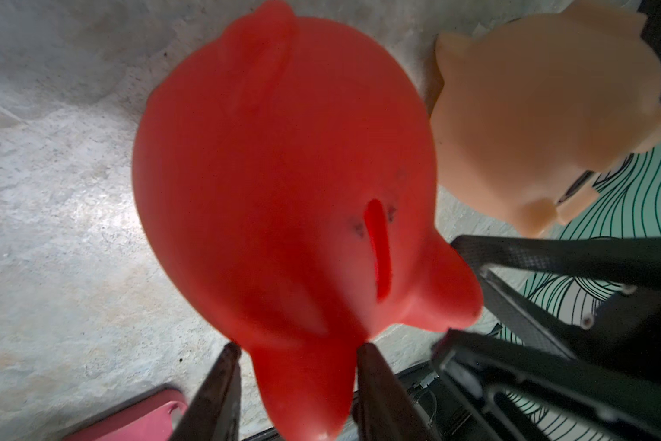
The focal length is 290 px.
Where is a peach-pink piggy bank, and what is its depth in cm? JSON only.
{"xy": [549, 104], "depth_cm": 14.2}
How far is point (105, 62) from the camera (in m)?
0.111
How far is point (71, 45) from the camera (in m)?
0.104
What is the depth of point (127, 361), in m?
0.177
